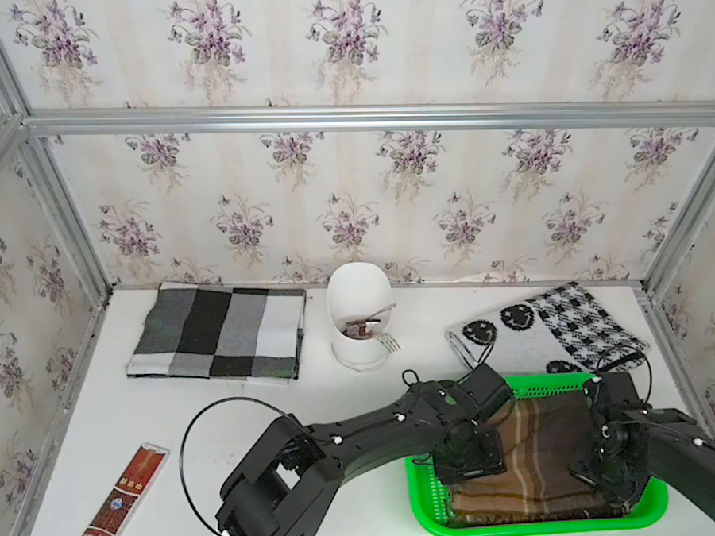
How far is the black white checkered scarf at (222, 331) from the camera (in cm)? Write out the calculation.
Actual span ≈ 30.7 cm
Endpoints: (143, 331), (301, 331)
Span in pixels = 301 - 143 = 158 px
Focal length ≈ 580 px
Distance = focal length · actual span / span in pixels = 580 · 30.7 / 158 = 112.7 cm
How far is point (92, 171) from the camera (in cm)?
106.1
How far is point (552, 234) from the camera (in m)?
1.200
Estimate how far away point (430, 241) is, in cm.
120.6
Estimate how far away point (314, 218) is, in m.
1.157
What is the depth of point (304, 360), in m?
1.106
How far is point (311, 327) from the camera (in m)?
1.165
